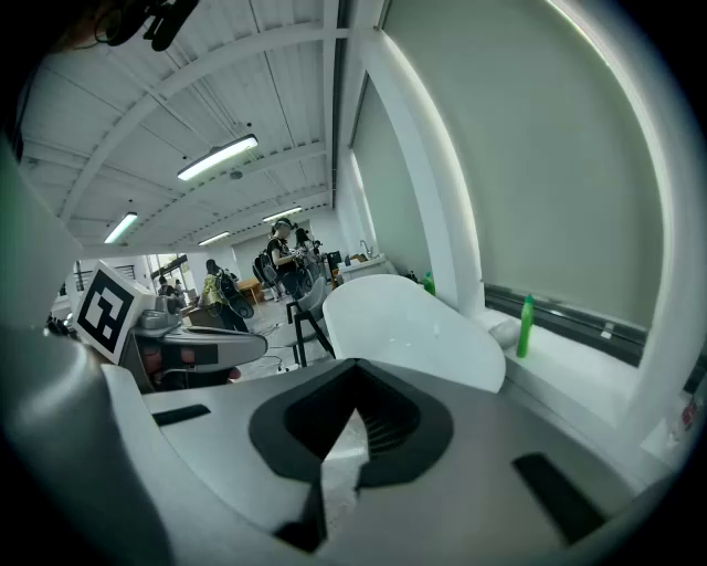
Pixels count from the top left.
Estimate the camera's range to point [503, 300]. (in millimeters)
The depth is 768 millimeters.
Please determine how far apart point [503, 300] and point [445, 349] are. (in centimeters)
Close to 44.3 centimeters.
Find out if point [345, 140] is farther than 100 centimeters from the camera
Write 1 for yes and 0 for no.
1
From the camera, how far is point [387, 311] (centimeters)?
That's 133.4 centimeters.
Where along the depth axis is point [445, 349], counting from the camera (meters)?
It's roughly 0.813 meters from the lens.
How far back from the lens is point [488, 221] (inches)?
Approximately 24.4 inches.
